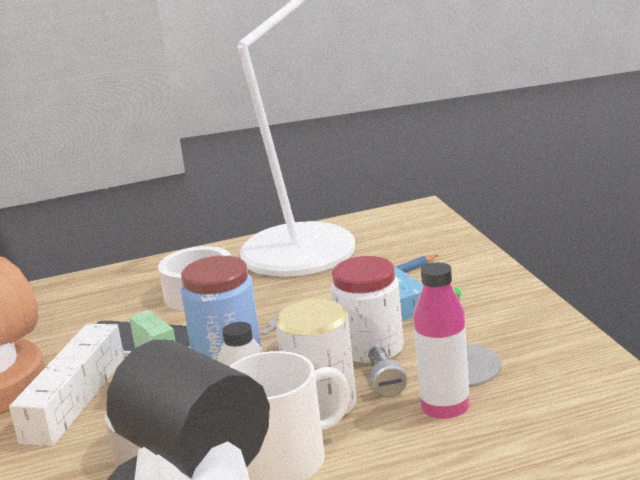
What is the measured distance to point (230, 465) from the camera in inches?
26.09

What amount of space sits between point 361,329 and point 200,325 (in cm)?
17.8

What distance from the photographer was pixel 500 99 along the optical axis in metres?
4.568

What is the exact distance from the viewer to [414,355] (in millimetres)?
1204

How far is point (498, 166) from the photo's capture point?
3814mm

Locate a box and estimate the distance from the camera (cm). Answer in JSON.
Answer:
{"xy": [66, 385], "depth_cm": 113.4}

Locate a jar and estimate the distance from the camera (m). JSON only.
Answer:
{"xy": [369, 304], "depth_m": 1.160}

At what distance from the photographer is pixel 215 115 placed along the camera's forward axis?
4517 mm

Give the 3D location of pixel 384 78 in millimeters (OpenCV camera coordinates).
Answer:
(278, -695, 4579)

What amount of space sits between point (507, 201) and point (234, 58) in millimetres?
1491

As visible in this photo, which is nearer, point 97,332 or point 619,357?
point 619,357

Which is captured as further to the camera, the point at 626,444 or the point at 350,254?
the point at 350,254

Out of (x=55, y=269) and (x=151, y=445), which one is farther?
(x=55, y=269)

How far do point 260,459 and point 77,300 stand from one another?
20.84 inches

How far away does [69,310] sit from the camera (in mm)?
1406

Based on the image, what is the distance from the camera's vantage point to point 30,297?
1.201 m

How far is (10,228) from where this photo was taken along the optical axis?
12.295 feet

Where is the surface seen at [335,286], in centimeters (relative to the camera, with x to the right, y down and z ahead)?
(1.7, 5.2, 117.9)

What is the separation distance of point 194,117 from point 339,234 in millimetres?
3098
